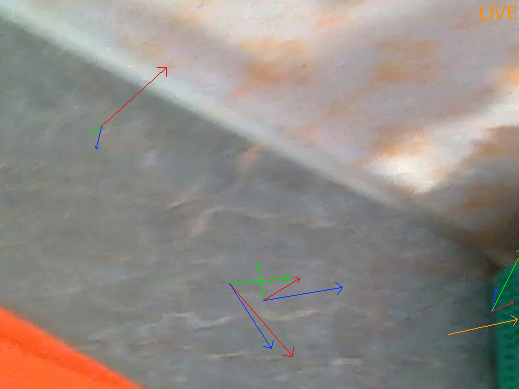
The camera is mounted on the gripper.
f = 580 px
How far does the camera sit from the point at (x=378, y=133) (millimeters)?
492 millimeters

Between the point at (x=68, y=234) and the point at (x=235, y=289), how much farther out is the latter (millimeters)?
58 millimeters

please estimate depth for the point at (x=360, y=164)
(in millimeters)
524 millimeters

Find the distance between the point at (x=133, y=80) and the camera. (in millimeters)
381 millimeters

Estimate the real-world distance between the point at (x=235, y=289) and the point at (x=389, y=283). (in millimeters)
166 millimeters

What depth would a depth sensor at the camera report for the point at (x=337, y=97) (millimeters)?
453 millimeters

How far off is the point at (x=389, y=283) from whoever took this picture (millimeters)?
477 millimeters

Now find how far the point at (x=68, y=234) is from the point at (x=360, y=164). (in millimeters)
290 millimeters

